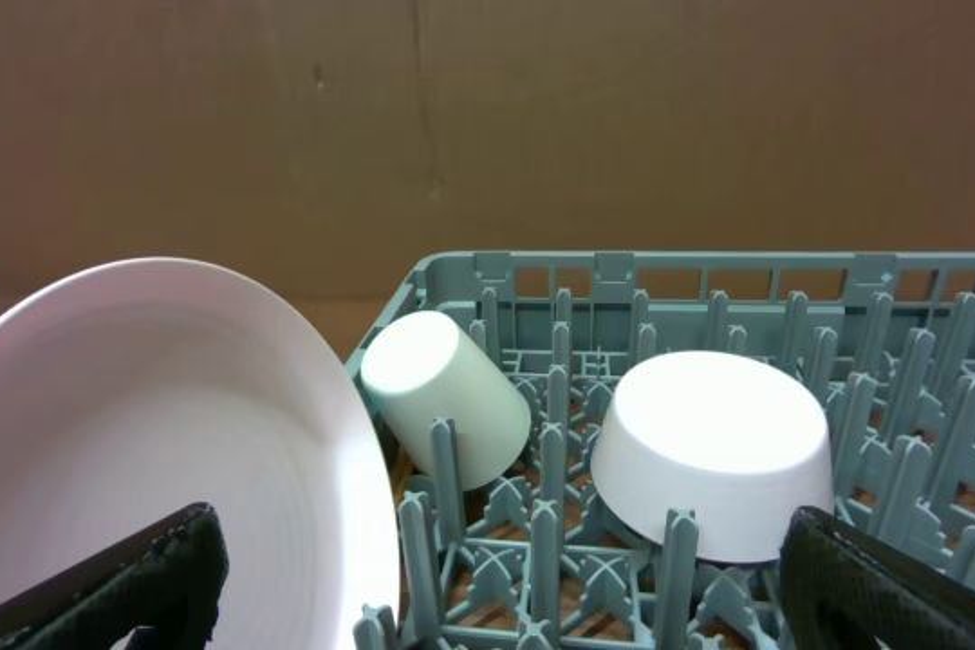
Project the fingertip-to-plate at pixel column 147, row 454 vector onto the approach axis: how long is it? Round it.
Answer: 8 cm
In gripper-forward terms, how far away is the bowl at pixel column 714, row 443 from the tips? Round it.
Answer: 14 cm
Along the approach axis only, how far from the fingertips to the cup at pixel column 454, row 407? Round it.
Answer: 18 cm
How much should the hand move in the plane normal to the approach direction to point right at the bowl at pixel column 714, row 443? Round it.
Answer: right by 9 cm, then down by 8 cm
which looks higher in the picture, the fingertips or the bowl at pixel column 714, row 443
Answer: the bowl at pixel column 714, row 443
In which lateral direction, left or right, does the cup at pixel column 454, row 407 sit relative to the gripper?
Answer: left
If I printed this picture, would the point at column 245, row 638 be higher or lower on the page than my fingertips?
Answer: lower
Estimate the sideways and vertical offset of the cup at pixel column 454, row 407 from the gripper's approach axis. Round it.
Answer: left by 2 cm, then down by 9 cm
